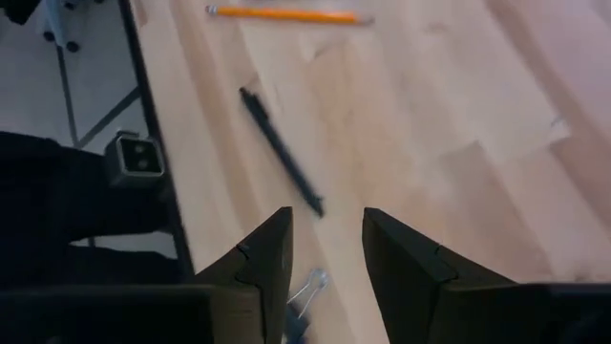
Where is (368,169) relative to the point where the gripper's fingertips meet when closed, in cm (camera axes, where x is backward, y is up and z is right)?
(-12.3, 1.8, 3.7)

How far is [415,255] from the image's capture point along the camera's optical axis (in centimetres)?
7.1

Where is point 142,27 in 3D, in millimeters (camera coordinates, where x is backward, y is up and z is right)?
(-388, 179, -203)

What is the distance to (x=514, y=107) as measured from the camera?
0.627 feet

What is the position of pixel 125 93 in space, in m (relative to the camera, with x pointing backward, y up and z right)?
(-1.817, 0.449, -1.050)

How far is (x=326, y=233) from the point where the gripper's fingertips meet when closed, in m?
0.138

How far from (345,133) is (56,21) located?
9.214ft

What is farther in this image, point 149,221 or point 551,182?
point 149,221

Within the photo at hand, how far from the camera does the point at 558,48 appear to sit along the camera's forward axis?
18.3cm

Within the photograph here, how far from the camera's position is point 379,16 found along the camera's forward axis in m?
0.239

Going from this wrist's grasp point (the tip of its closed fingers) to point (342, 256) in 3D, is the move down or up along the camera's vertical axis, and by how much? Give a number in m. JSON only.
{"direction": "down", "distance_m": 0.047}

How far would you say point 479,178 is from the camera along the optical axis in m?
0.197

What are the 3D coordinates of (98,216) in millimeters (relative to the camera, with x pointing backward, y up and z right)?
(-388, -59, -258)

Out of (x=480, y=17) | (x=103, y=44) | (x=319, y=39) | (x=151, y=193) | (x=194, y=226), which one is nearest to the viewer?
(x=480, y=17)

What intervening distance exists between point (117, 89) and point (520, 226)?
7.062ft

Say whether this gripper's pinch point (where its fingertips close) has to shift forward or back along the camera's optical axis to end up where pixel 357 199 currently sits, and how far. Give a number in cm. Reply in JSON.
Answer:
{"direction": "forward", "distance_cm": 12.5}

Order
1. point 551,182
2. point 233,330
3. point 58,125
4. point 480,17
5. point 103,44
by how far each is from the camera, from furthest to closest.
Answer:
point 58,125
point 103,44
point 480,17
point 551,182
point 233,330

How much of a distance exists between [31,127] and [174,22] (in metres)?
2.802

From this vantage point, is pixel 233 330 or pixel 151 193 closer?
pixel 233 330

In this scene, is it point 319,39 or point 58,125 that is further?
point 58,125

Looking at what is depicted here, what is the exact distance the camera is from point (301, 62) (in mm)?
270

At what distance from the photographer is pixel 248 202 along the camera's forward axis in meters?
0.282

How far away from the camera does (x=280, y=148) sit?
26.6cm

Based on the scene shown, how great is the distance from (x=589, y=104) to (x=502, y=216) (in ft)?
0.256

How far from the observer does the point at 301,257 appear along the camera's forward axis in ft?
0.826

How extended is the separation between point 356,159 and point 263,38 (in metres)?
0.149

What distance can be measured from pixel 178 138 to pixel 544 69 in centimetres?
32.0
